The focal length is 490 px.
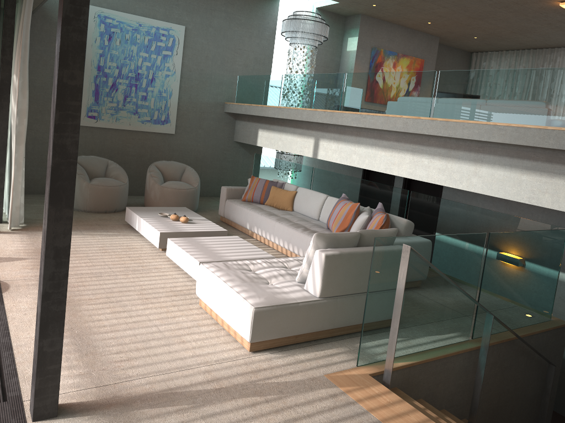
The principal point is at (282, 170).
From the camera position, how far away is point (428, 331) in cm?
399

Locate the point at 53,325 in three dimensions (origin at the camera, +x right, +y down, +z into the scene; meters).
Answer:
(-1.20, 0.81, 2.55)

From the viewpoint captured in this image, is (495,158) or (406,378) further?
(495,158)

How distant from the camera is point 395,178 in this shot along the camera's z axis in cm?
860

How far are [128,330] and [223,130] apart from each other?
6.59 meters

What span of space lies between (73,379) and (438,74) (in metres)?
12.3

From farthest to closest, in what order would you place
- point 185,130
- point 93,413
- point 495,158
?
point 185,130 → point 495,158 → point 93,413

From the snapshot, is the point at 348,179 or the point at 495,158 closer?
the point at 495,158

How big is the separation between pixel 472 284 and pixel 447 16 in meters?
7.52

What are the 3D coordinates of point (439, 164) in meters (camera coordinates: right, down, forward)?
(1.87, -0.07, 5.80)

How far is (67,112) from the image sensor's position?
7.99 ft

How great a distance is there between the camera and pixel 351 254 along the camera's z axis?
395 cm

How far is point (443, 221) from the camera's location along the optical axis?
632 centimetres

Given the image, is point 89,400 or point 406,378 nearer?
point 89,400

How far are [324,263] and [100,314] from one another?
6.10ft

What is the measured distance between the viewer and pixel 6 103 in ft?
19.9

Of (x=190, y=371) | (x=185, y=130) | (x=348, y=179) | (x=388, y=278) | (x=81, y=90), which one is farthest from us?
(x=185, y=130)

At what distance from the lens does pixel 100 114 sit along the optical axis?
28.3 feet

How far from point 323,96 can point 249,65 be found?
9.90 ft

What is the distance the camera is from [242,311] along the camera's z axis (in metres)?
3.61

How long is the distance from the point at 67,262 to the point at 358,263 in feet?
7.55

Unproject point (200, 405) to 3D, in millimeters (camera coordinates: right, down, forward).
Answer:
(-485, 1395, 2888)

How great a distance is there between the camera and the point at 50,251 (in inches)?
98.0
